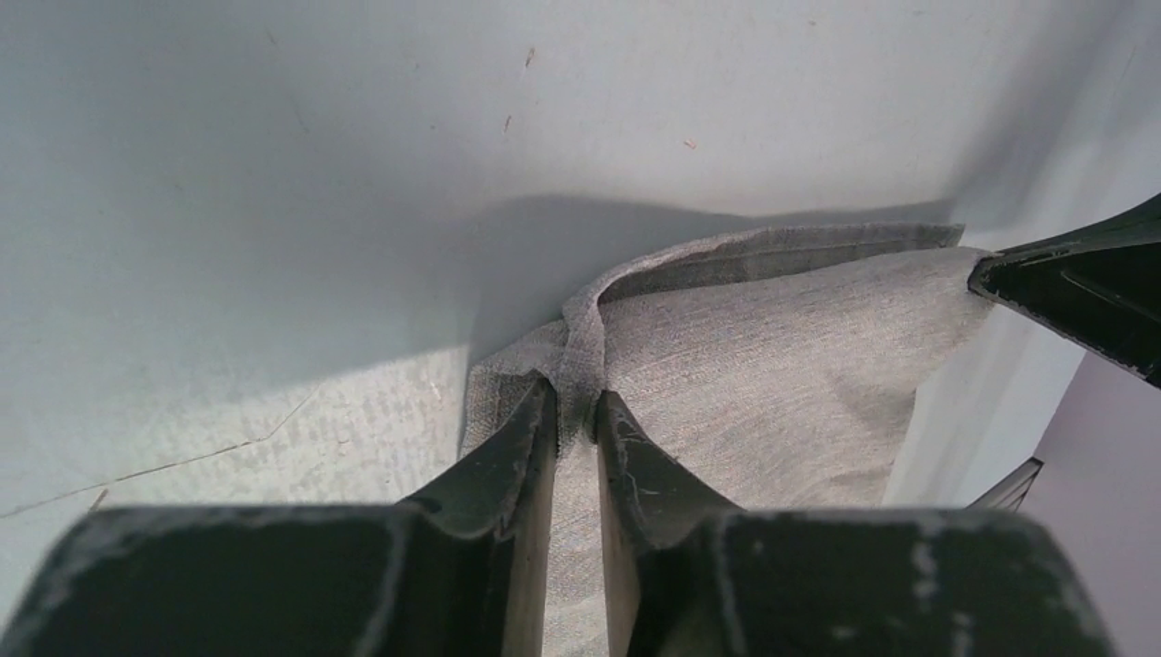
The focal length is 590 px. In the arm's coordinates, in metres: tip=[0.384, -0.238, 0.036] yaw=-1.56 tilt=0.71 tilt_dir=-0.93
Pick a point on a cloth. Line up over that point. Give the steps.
Cloth: pixel (767, 336)
Spot straight below the gripper: (529, 361)
Error right in the picture ≈ 0.083 m
Error up in the picture ≈ -0.010 m (measured in the arm's xy plane; from this camera angle, the point appears above the landing spot)
Picture right, in the arm's axes = (cos(yaw), sin(yaw)) = (cos(-1.56), sin(-1.56)) = (0.011, -1.000)
Picture up, in the arm's axes = (-sin(yaw), cos(yaw)) = (1.000, 0.011)
Move = error right × picture right + error up × picture up = 0.083 × (0.011, -1.000) + (-0.010) × (1.000, 0.011) = (-0.009, -0.083) m
Goal = tip + move = (0.384, -0.238) + (-0.009, -0.083) = (0.375, -0.321) m
Distance to move = √((-0.009)² + (-0.083)²) = 0.083 m
Lined up before the move (within 0.02 m)? 0.083 ≥ 0.02, so no
